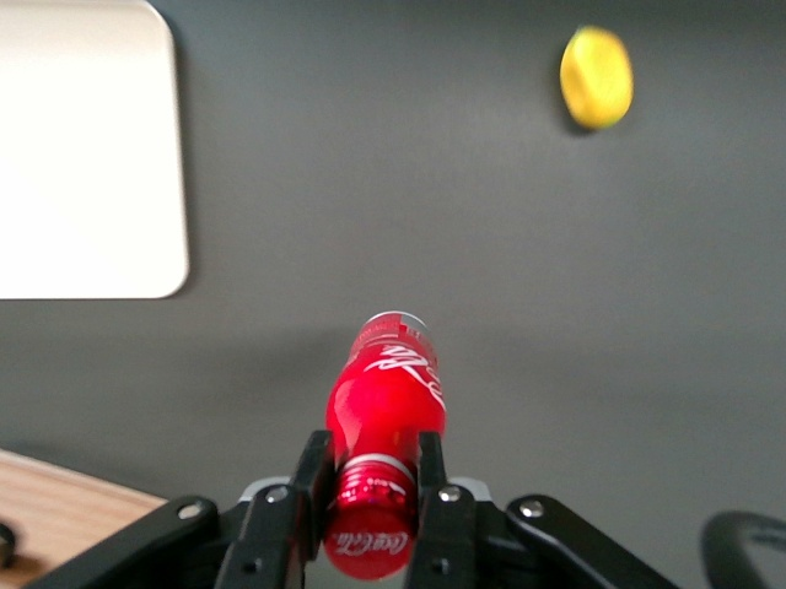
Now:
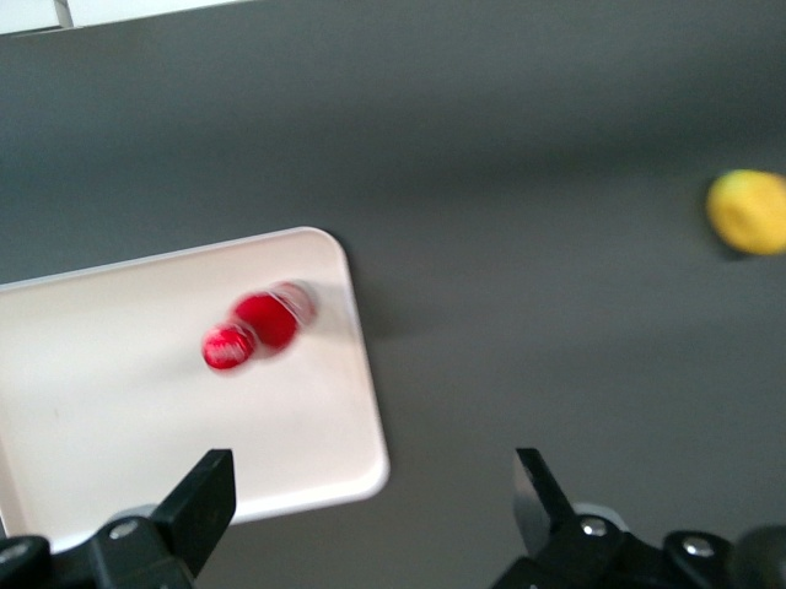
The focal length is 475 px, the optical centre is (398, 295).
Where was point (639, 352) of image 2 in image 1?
[467, 215]
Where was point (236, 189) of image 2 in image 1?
out of view
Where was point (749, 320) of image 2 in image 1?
[581, 206]
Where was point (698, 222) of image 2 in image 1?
[548, 95]
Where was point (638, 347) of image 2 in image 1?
[467, 210]
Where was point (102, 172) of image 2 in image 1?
out of view
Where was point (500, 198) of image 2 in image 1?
[353, 26]
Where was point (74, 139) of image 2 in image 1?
out of view
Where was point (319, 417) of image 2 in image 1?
[135, 216]
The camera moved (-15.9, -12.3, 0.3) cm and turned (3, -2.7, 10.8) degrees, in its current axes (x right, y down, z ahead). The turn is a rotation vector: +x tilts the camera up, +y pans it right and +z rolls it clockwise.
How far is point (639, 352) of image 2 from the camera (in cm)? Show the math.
In image 1: (467, 215)
Lens distortion: small
Without the rotation = (467, 215) rotated by (-3, 2.7, -10.8) degrees = (475, 226)
Shift in x = 475 - 639 = -164 px
Pixels from centre = 475 - 398 = 77 px
Depth = (focal length * move right - pixels from centre * move ahead) / shift = (475 * (-15.9) - 77 * 0.3) / (-164) = (-7552.5 - 23.1) / (-164) = -7575.6 / (-164) = 46.2 cm
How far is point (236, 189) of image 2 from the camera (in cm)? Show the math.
In image 1: out of view, so can't triangulate
Estimated depth ~ 43.4 cm
